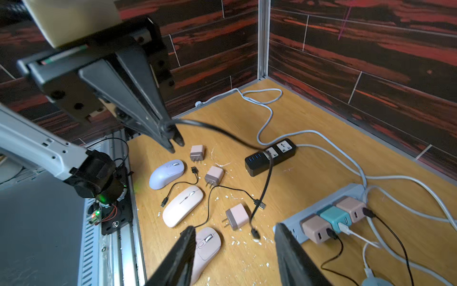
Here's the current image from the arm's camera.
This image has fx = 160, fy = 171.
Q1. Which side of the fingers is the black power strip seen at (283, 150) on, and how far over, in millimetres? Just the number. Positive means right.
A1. 151

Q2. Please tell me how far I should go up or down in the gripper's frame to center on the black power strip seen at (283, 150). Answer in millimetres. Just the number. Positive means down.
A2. 145

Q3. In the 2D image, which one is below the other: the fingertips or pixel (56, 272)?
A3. pixel (56, 272)

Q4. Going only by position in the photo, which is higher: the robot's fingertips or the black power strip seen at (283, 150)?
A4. the black power strip seen at (283, 150)

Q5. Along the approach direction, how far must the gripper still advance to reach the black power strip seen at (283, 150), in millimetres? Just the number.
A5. 351

